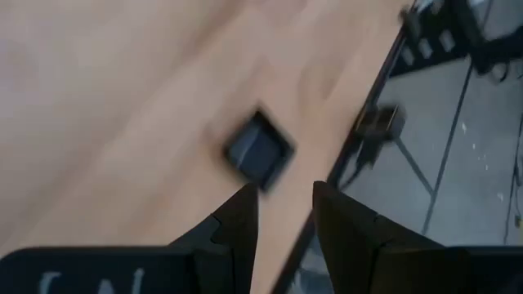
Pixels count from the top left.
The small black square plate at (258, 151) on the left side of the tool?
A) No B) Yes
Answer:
B)
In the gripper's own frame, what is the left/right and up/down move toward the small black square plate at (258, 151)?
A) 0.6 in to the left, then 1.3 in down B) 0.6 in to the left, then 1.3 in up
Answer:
A)
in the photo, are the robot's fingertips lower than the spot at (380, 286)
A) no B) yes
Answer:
A)
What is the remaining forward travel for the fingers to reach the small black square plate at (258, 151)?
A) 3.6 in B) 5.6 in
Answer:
B)
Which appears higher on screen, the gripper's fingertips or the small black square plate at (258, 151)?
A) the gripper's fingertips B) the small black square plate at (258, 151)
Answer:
B)
